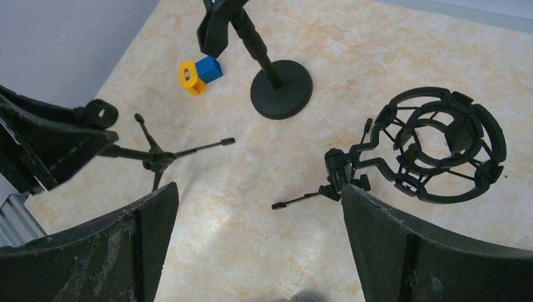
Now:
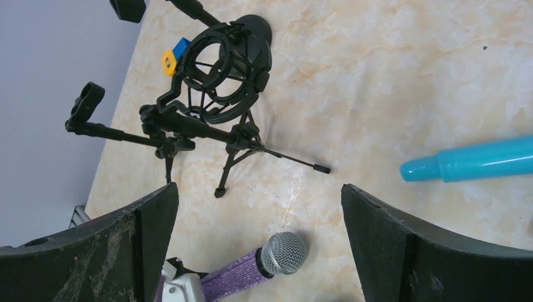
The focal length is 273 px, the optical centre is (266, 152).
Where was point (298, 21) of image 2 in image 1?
[343, 87]
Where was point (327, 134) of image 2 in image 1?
hidden
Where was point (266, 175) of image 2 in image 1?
[285, 228]
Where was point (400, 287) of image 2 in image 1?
on the gripper
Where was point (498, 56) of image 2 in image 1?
[515, 187]
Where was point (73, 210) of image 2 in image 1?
[6, 199]
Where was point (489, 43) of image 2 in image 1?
[509, 173]
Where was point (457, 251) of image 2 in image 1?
on the gripper
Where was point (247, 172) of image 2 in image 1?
[263, 218]
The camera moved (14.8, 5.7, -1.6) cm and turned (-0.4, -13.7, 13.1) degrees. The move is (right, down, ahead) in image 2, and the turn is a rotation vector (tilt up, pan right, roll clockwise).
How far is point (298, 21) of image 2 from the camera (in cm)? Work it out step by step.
Same point in image 1: (343, 87)
Lens distortion: small
Corrected for the turn = (343, 87) rotated by (0.4, 13.7, -13.1) degrees = (400, 53)
Shift in x = 400 − 298 = 102 px
Pixels from centre = 400 − 266 = 134 px
Depth = (focal length × move right − pixels from centre × move ahead) ÷ shift = (273 × 14.8 − 134 × (-1.6)) ÷ 102 = (4040.4 − (-214.4)) ÷ 102 = 4254.8 ÷ 102 = 41.7 cm
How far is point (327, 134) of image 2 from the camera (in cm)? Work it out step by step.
Same point in image 1: hidden, so can't triangulate
Depth by eye ≈ 35.9 cm
